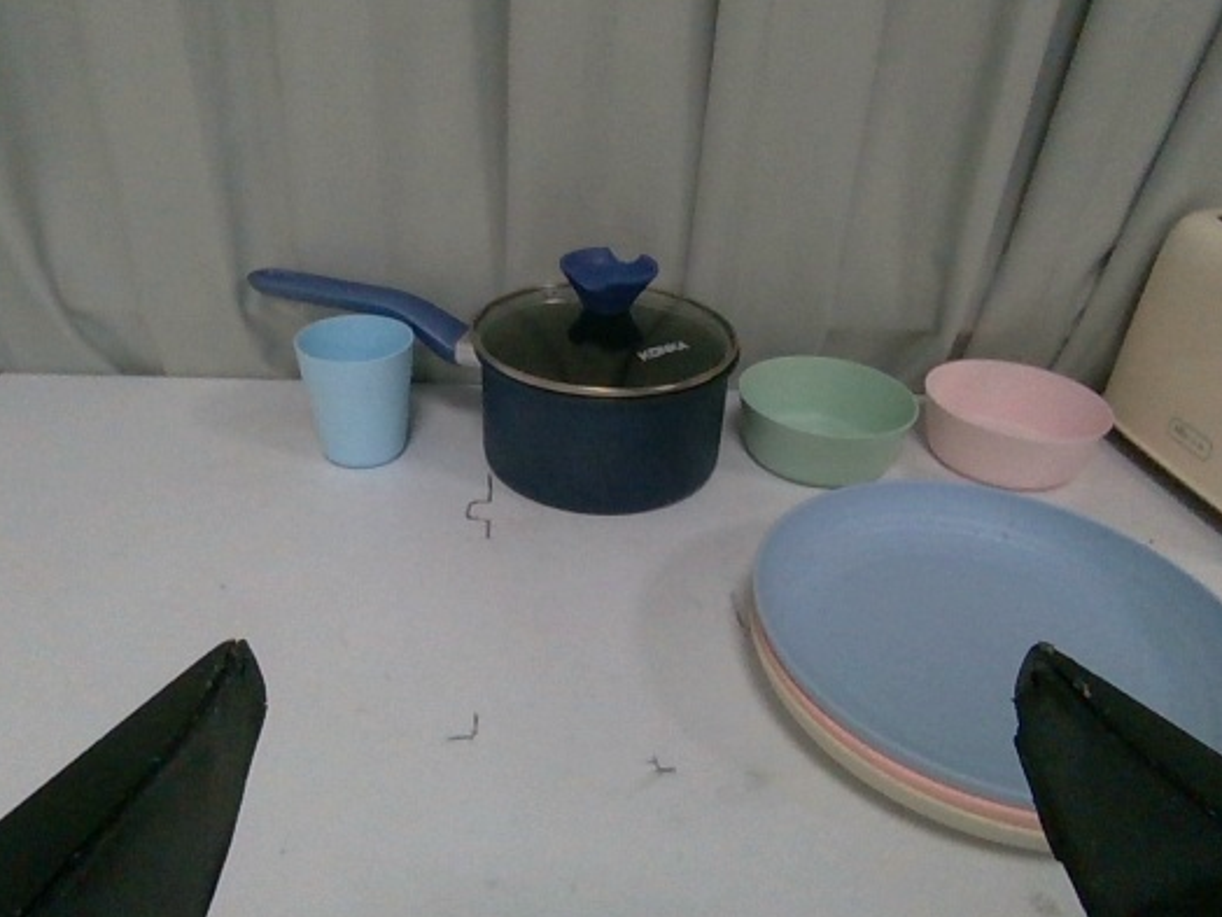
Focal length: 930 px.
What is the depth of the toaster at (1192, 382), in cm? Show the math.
Physical span: about 18.3 cm
Edge pixels: (1192, 213), (1192, 491)
Span in pixels = 491 - 213 = 278 px
Distance from the camera = focal length * physical span / span in pixels = 930 * 18.3 / 278 = 61.2 cm
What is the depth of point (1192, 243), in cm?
60.1
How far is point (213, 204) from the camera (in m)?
0.63
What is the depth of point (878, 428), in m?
0.65
